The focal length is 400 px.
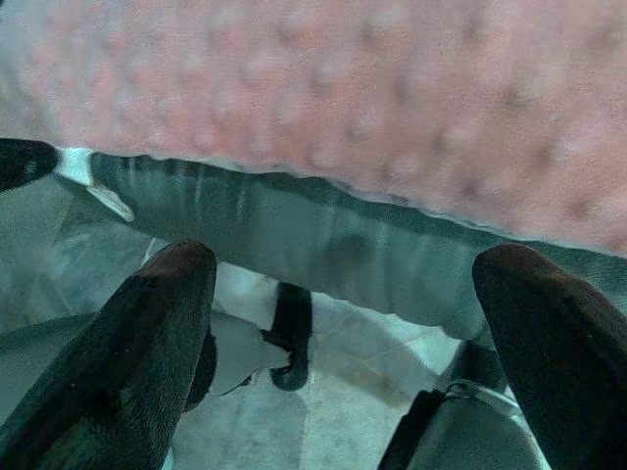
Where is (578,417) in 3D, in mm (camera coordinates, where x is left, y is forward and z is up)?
(-44, 66, -31)

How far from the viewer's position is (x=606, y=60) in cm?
9.4

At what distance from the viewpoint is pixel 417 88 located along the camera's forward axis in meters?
0.111

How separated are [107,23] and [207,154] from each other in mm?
64

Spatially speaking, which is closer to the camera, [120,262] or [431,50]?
[431,50]

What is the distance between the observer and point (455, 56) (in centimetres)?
10.4

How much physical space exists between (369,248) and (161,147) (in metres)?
0.111

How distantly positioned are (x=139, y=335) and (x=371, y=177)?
93 mm

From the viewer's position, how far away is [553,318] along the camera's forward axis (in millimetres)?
70

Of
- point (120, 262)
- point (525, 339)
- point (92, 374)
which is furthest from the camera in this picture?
point (120, 262)

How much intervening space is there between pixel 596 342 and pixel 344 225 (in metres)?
0.148

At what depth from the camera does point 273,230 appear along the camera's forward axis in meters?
0.225

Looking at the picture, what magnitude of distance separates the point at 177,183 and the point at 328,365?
0.493 metres

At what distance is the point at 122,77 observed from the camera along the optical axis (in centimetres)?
16.1

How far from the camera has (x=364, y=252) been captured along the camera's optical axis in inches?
8.14

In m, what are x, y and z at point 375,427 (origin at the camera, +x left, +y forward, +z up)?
(-0.092, 0.601, -0.300)

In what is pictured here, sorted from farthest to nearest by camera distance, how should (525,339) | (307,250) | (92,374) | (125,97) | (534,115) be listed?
(307,250), (125,97), (534,115), (525,339), (92,374)

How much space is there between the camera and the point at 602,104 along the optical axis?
0.097 meters

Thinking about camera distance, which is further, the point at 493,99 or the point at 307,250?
the point at 307,250

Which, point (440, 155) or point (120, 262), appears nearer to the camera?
point (440, 155)

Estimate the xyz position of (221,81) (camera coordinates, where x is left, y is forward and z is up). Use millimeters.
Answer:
(33, 141, 53)

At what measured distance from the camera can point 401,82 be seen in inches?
4.45

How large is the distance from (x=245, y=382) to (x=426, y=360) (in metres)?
0.274
